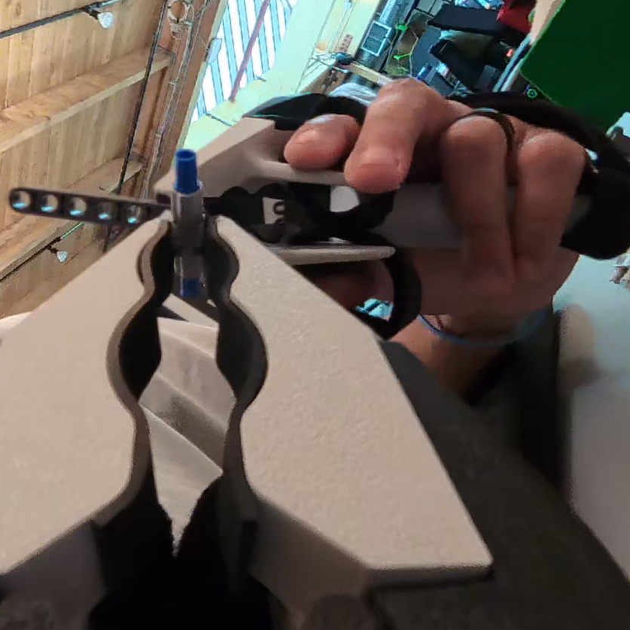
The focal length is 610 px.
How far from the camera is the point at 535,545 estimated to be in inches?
2.89

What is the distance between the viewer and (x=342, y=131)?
0.650 feet

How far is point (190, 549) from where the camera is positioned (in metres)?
0.30

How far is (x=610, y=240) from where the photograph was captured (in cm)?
23.1

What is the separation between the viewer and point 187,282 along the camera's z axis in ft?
0.46

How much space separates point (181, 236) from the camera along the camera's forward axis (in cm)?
13.4

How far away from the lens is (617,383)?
0.33 m

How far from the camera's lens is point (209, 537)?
11.94 inches
